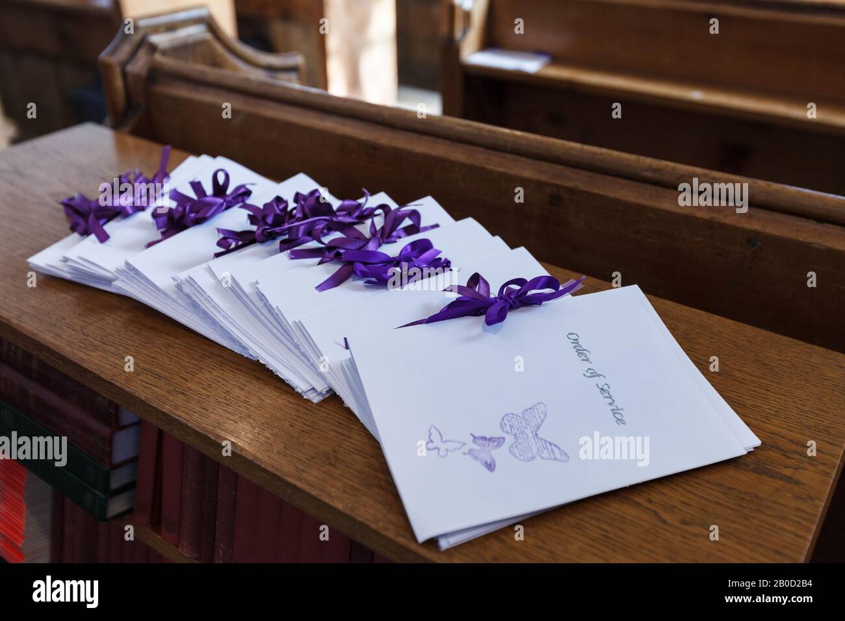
A ruler laid along the purple satin ribbon at column 502, row 301 would read about 11.7 cm.
The physical width of the white booklet at column 537, row 410 comes out to 13.3 cm.
Based on the photo, the length of the white booklet at column 537, row 410 is estimated at 19.0 cm.
